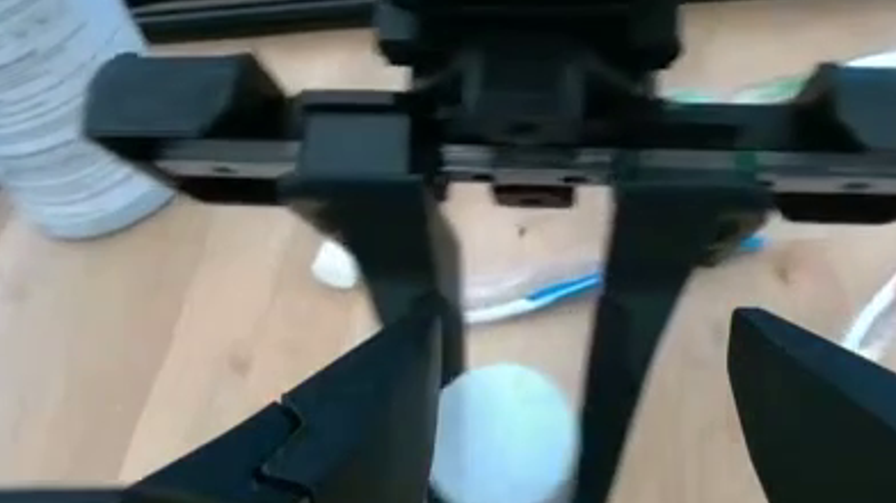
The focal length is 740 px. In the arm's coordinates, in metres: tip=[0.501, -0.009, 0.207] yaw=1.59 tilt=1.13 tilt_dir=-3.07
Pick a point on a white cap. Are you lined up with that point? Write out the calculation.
White cap: pixel (504, 458)
Spot straight below the gripper: (593, 455)
Gap right in the image ≈ -0.012 m
Gap up in the image ≈ -0.016 m
Image right, in the arm's axes = (cos(yaw), sin(yaw)) = (cos(1.59), sin(1.59)) = (-0.019, 1.000)
Image up, in the arm's axes = (-sin(yaw), cos(yaw)) = (-1.000, -0.019)
Move = gap right × image right + gap up × image up = -0.012 × (-0.019, 1.000) + (-0.016) × (-1.000, -0.019) = (0.016, -0.012) m
Target = tip + move = (0.501, -0.009) + (0.016, -0.012) = (0.517, -0.021) m
Length of the move = √(0.016² + (-0.012)²) = 0.02000 m
Lined up (within 0.02 m)? 0.02000 ≥ 0.02, so no
